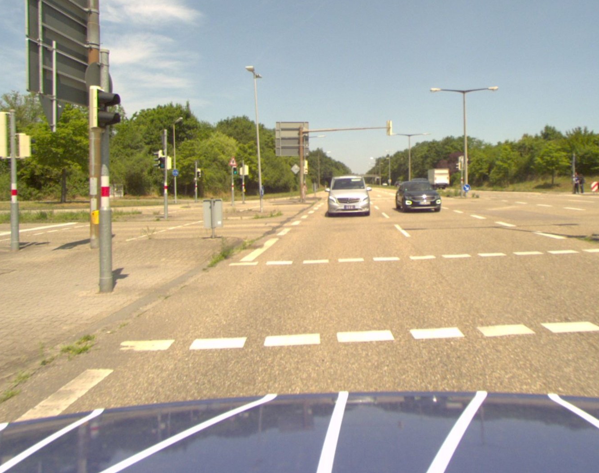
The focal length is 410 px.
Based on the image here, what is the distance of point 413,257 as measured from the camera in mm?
8717

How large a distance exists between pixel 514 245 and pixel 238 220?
1241 centimetres

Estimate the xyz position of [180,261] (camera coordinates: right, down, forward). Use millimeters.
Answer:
(-2458, 482, 9157)

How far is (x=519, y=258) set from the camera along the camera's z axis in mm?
7944

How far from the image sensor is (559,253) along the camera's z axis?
8205 mm

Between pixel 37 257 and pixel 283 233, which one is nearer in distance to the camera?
pixel 37 257

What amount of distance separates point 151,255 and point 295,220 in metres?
8.93

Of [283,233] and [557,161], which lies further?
[557,161]

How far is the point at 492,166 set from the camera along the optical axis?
6918 cm

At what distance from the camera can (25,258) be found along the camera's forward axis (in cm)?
1082

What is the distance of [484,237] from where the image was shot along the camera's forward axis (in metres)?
10.9

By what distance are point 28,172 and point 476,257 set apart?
137 ft

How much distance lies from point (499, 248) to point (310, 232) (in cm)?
637

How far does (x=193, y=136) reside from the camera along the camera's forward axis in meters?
54.9

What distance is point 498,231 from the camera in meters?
12.1

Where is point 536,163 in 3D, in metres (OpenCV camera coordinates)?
(33.06, -9.99, 52.54)

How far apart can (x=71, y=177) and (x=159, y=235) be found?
109 ft

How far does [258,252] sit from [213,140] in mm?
46337

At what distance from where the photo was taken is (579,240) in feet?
31.9

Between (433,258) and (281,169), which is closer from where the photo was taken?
(433,258)

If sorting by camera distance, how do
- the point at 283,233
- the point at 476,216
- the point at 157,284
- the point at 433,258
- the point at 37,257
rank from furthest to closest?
the point at 476,216
the point at 283,233
the point at 37,257
the point at 433,258
the point at 157,284

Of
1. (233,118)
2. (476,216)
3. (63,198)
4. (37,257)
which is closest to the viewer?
(37,257)

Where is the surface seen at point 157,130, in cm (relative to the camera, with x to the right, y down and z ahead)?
(-1697, -1312, 5086)
